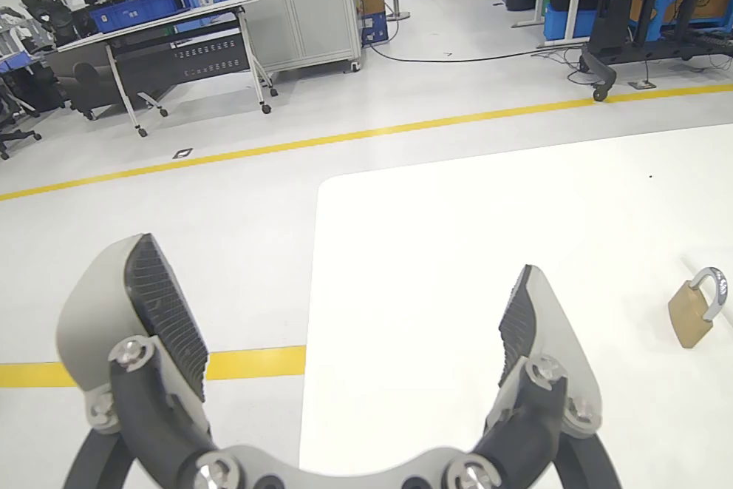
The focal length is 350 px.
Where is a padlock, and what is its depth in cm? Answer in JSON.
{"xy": [690, 313], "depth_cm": 26.2}
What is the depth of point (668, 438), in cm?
23.1
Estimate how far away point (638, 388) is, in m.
0.257
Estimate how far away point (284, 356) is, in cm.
119.6
